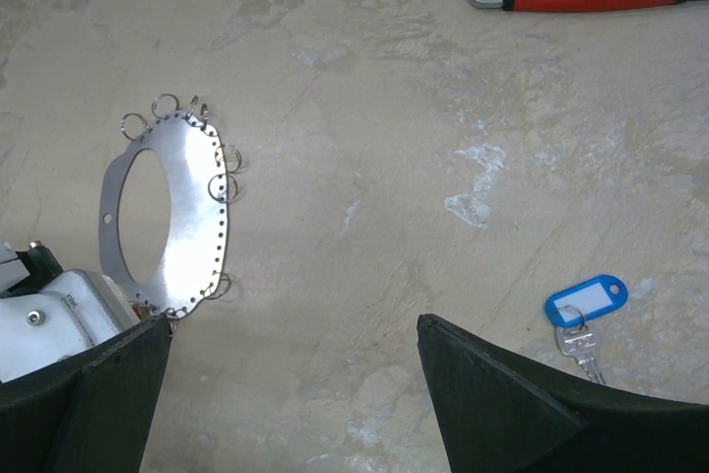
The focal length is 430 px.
Question: Would tapping the blue-tagged key @ (594, 298) from the left move it closer to the middle of the image?
Answer: no

Question: To back away from the silver key @ (579, 339), should the gripper move toward the right or left side of the image?
Answer: left

Question: Answer false or true: in the wrist camera view, the gripper is to the left of the silver key @ (579, 339).
Answer: true

Question: Which border of the frame, left or right, lies nearest the blue-tagged key @ (594, 298)?
Answer: right

